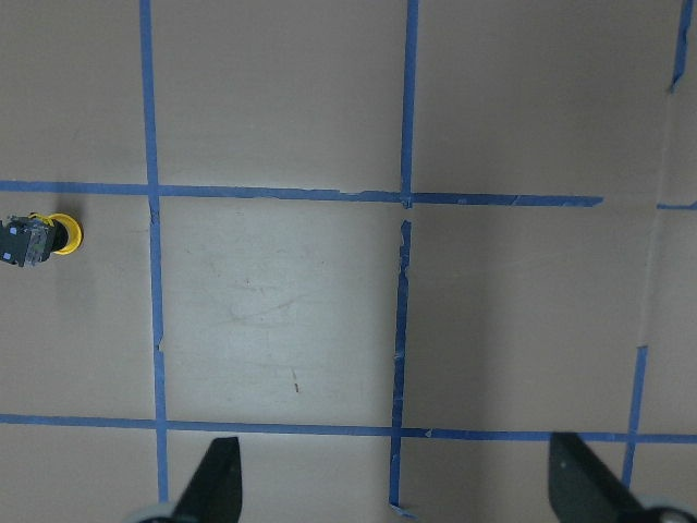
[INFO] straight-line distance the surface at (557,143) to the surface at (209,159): 32 cm
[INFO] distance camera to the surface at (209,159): 47 cm
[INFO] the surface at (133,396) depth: 51 cm
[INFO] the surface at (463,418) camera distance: 51 cm
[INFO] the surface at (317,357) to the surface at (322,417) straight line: 6 cm
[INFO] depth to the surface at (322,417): 52 cm
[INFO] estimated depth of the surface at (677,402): 51 cm
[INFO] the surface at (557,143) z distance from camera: 47 cm
